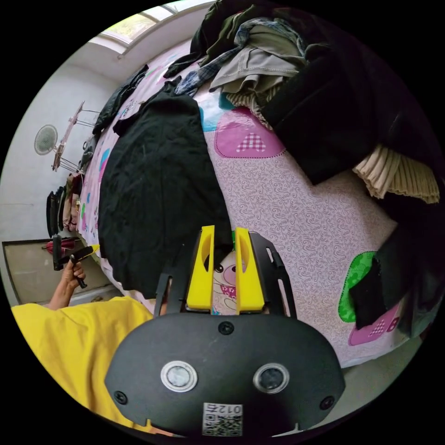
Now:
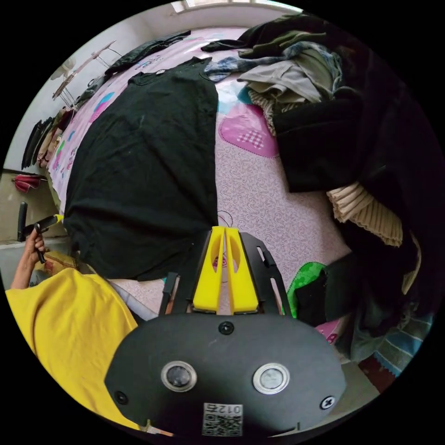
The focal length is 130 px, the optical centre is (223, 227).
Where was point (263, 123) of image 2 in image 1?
[256, 121]
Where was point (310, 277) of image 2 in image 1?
[363, 270]
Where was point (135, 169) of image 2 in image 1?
[153, 216]
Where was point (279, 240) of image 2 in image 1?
[320, 243]
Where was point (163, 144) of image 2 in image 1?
[170, 184]
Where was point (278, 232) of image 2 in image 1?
[316, 235]
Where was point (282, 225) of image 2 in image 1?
[318, 224]
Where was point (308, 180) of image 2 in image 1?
[327, 163]
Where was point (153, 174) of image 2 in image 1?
[171, 216]
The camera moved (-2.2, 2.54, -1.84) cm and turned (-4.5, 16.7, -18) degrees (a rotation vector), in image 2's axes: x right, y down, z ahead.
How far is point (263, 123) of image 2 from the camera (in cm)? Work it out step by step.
In image 1: (256, 121)
Lens distortion: too large to triangulate
Depth by eye ≈ 25.3 cm
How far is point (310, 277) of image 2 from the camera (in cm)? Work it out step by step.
In image 1: (363, 270)
Lens distortion: too large to triangulate
Depth by eye ≈ 24.9 cm
